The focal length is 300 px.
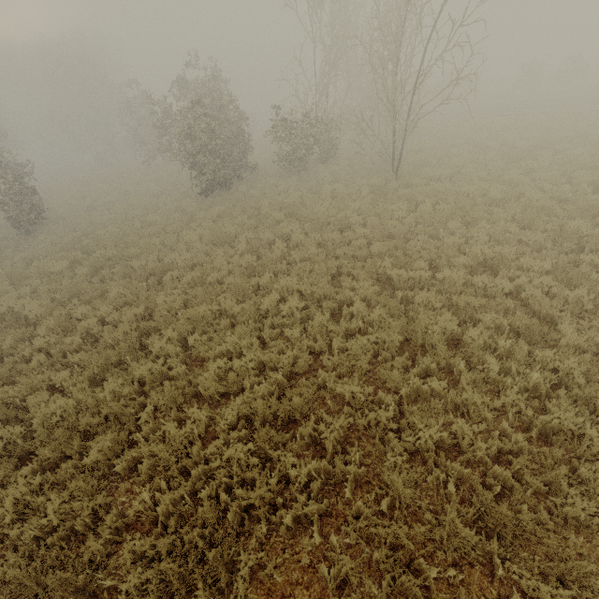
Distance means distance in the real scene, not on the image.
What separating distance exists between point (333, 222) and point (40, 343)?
9880 mm

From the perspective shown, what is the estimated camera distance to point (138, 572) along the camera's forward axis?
12.2ft

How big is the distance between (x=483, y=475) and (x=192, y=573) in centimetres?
402

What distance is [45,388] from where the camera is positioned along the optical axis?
22.8ft

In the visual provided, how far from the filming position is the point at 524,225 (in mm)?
9352

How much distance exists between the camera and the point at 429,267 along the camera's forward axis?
28.6ft

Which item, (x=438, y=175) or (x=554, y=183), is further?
(x=438, y=175)

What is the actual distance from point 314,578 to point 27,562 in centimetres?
370

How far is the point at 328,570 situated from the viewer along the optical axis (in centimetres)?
368

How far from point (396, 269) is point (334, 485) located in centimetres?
510

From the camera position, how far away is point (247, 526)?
4.05m

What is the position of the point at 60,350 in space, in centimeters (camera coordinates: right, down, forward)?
(-630, 134, 789)

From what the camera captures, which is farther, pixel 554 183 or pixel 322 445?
pixel 554 183

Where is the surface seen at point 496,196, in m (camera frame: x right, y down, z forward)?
(7.14, -3.75, 10.86)

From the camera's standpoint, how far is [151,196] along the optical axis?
20969 mm

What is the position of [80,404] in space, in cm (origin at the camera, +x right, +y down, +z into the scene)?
(-451, 218, 619)

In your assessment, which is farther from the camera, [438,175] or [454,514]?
[438,175]

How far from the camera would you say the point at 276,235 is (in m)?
11.3

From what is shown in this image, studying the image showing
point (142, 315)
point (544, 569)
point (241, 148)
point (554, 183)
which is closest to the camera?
point (544, 569)

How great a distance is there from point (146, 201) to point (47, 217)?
7201 millimetres

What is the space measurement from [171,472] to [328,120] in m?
20.2

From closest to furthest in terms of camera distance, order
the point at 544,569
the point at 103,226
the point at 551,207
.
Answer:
the point at 544,569
the point at 551,207
the point at 103,226

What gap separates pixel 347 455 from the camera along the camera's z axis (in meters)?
4.44
